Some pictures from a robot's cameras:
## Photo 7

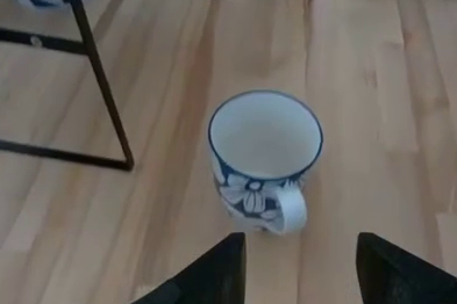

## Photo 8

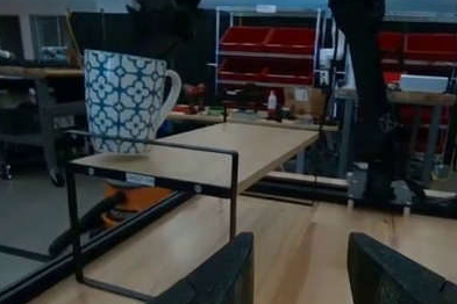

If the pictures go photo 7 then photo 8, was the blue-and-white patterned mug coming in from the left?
no
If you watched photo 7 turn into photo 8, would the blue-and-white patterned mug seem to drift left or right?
left
